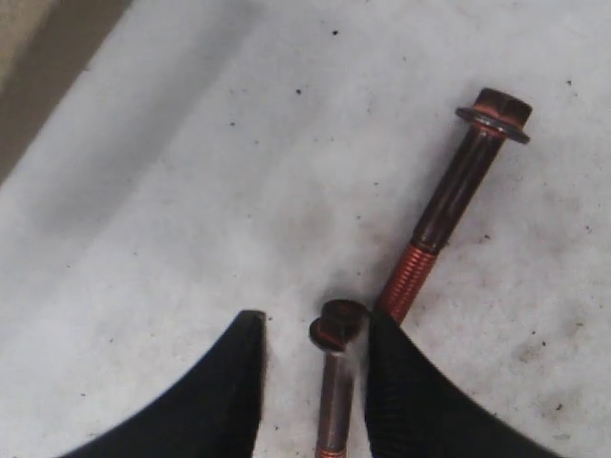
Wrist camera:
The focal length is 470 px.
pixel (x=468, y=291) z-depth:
0.148 metres
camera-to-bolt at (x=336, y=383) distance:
0.142 metres
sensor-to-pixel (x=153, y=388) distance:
0.150 metres
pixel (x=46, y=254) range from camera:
0.139 metres
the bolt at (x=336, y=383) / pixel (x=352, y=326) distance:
0.019 metres
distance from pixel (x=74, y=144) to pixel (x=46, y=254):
0.034 metres
